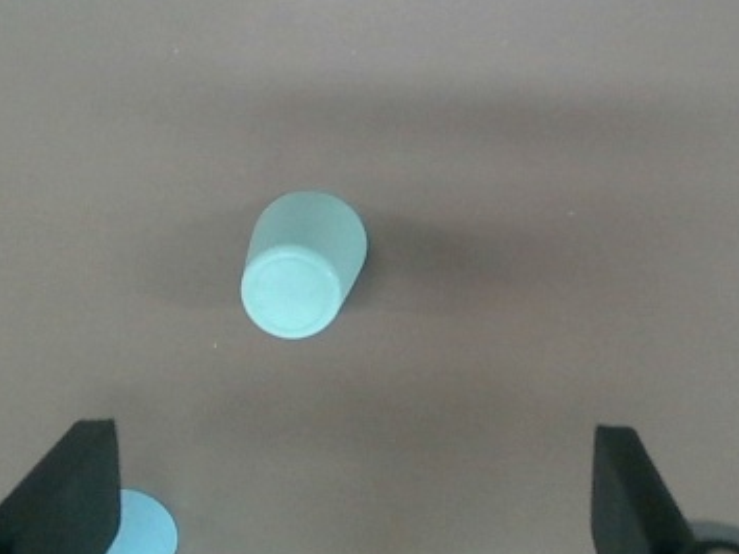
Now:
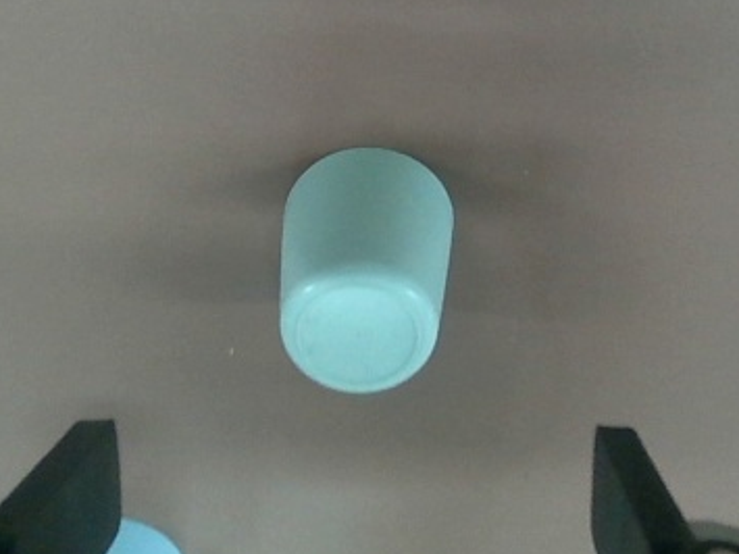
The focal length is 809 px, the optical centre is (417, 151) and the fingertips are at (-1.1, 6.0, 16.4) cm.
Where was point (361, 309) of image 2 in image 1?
[290, 275]
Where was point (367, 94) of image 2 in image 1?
[305, 155]
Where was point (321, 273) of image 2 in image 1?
[264, 255]
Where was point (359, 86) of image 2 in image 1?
[299, 150]
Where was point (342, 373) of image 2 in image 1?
[280, 323]
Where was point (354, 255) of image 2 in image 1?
[287, 243]
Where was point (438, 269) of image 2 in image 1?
[353, 258]
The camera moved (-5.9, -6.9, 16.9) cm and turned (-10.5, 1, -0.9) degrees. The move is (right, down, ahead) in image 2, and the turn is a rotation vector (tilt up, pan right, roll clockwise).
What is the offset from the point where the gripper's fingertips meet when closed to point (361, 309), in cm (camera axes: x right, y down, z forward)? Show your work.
In image 1: (290, 275)
Lens distortion: small
Without the rotation = (290, 275) rotated by (10.5, -1, 0.9) degrees = (276, 124)
Parallax in y = 124 - 309 = -185 px
Pixels from centre = 124 - 151 = -27 px
Depth = (focal length * move down - pixels from centre * move ahead) / parallax = (809 * (-6.9) - (-27) * 16.9) / (-185) = (-5582.1 - (-456.3)) / (-185) = -5125.8 / (-185) = 27.7 cm
Right of the camera = (x - centre x) * depth / focal length = (361 - 417) * 27.7 / 809 = -1.9 cm
Down from the camera = (y - centre y) * depth / focal length = (309 - 151) * 27.7 / 809 = 5.4 cm
Offset = (right, down, depth) - fingertips = (-1.9, 5.4, 27.7) - (-1.1, 6.0, 16.4) = (-0.8, -0.6, 11.3) cm
Between the fingers? no
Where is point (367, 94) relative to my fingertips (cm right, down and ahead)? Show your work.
In image 1: (305, 155)
Lens distortion: small
Without the rotation = (305, 155) rotated by (10.5, -1, 0.9) degrees = (290, 3)
Parallax in y = 3 - 94 = -91 px
Pixels from centre = 3 - 151 = -148 px
Depth = (focal length * move down - pixels from centre * move ahead) / parallax = (809 * (-6.9) - (-148) * 16.9) / (-91) = (-5582.1 - (-2501.2)) / (-91) = -3080.9 / (-91) = 33.9 cm
Right of the camera = (x - centre x) * depth / focal length = (367 - 417) * 33.9 / 809 = -2.1 cm
Down from the camera = (y - centre y) * depth / focal length = (94 - 151) * 33.9 / 809 = -2.4 cm
Offset = (right, down, depth) - fingertips = (-2.1, -2.4, 33.9) - (-1.1, 6.0, 16.4) = (-1.0, -8.4, 17.5) cm
Between the fingers? no
